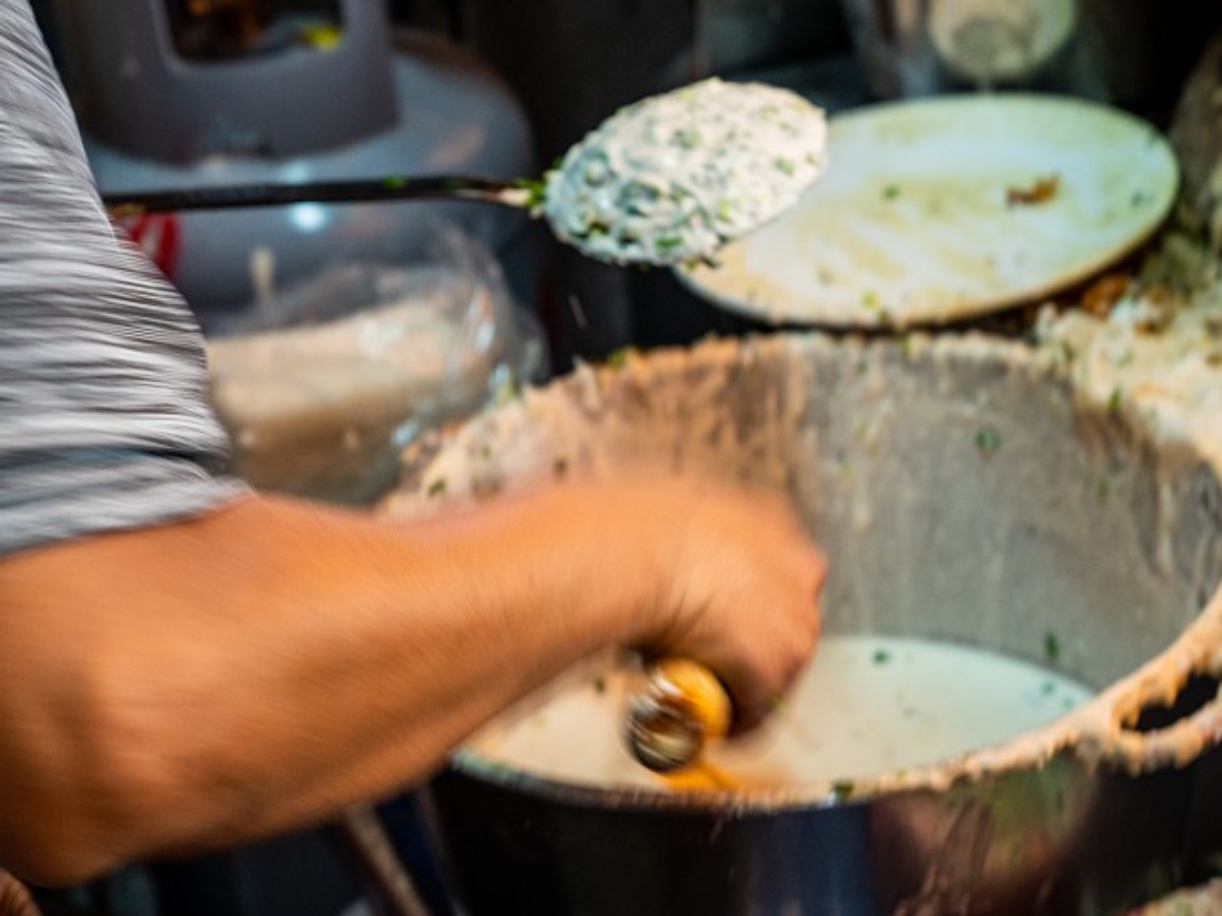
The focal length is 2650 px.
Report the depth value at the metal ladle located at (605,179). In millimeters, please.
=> 1132mm
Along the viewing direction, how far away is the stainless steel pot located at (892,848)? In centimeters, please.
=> 103.6cm
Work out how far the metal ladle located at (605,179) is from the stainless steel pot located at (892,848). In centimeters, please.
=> 30.8cm
